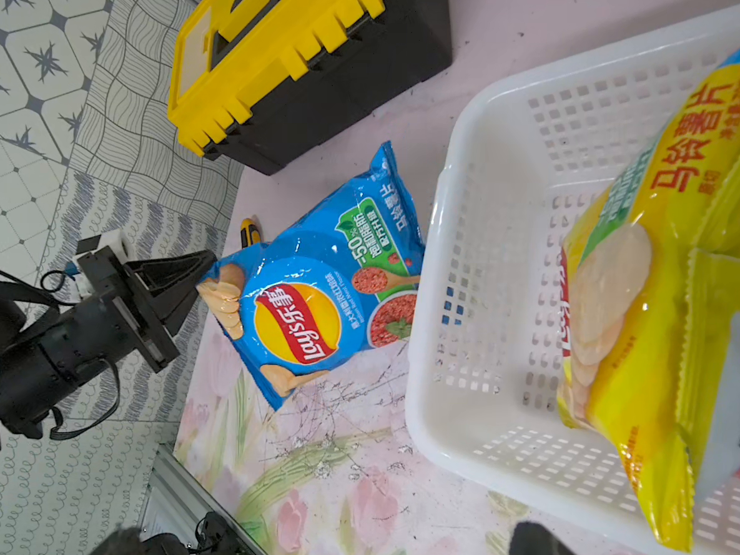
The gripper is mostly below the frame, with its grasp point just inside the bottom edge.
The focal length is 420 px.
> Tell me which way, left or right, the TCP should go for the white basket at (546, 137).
With the gripper as reference, the white basket sits to the right.
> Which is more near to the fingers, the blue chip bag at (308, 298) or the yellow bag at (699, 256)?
The fingertips lie closer to one of the blue chip bag at (308, 298) and the yellow bag at (699, 256): the yellow bag.
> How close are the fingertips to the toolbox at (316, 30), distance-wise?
From the fingertips, the distance to the toolbox at (316, 30) comes to 0.438 metres.
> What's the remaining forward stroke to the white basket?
The along-axis distance from the fingertips to the white basket works out to 0.292 metres.
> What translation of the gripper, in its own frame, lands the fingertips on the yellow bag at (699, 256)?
The TCP reaches the yellow bag at (699, 256) after a tool-frame translation of 0.129 metres to the right, 0.039 metres up and 0.075 metres forward.
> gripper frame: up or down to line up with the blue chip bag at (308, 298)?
In the gripper's frame, pointing straight at the blue chip bag at (308, 298) requires the gripper to move down.
